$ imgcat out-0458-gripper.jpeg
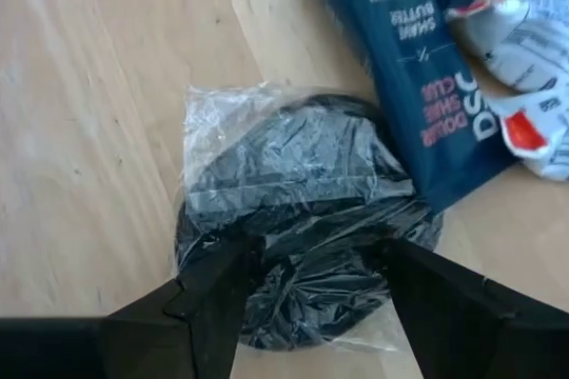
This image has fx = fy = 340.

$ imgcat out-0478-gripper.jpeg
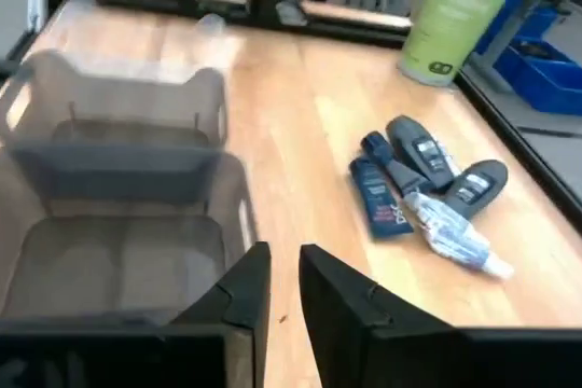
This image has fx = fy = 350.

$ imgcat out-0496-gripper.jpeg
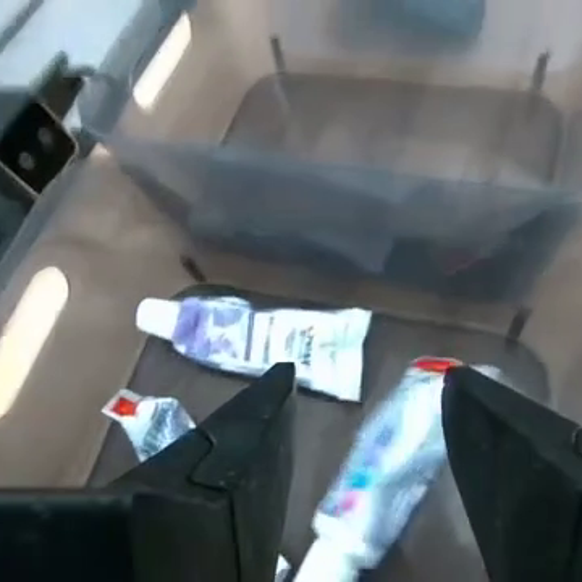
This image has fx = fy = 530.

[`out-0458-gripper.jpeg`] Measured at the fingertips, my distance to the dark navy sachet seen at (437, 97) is six centimetres.
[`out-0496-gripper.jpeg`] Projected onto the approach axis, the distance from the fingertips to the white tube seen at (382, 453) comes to five centimetres.
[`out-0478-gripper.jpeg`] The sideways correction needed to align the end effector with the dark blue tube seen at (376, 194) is thirteen centimetres to the right.
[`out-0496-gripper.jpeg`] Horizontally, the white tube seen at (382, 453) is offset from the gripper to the right.
